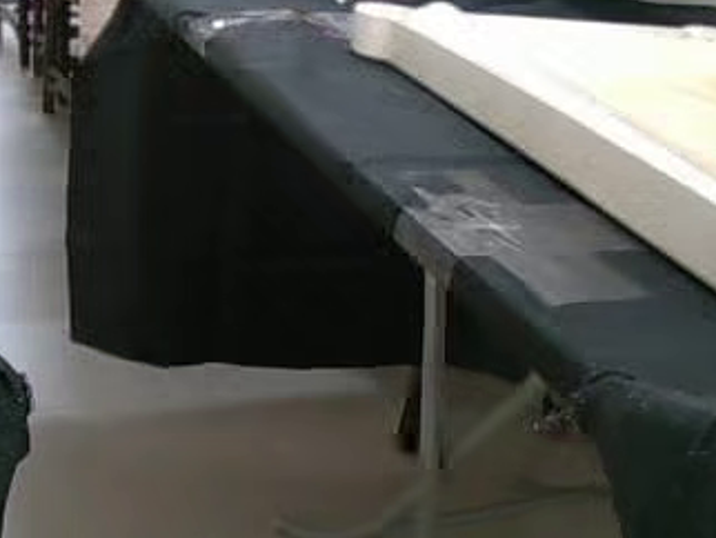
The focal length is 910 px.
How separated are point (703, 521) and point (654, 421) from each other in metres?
0.01

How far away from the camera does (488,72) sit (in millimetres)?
674

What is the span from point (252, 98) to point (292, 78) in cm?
3.4

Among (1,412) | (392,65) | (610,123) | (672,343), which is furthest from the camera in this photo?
(392,65)

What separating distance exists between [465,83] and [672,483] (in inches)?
24.55

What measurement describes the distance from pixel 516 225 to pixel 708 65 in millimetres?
406

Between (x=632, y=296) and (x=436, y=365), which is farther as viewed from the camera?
(x=436, y=365)

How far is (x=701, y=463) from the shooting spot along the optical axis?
8.6 centimetres

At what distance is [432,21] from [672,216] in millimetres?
342

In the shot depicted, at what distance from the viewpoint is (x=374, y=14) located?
787 millimetres

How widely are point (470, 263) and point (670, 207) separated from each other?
127 millimetres

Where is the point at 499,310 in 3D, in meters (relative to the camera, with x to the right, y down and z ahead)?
(0.063, 0.019, 0.418)

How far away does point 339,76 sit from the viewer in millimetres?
716

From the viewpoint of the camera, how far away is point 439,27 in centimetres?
75.6

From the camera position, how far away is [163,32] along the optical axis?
93.8cm

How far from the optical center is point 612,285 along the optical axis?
0.44 metres

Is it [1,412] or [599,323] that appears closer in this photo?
[1,412]

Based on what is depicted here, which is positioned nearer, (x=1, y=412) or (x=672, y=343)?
(x=1, y=412)

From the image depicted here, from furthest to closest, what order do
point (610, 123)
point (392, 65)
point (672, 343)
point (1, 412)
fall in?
point (392, 65) > point (610, 123) > point (672, 343) > point (1, 412)

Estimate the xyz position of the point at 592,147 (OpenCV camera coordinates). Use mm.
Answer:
(139, -72, 562)

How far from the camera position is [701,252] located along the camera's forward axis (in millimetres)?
472

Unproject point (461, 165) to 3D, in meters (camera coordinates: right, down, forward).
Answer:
(0.062, -0.063, 0.570)

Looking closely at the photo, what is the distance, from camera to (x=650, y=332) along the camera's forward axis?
15.95 inches
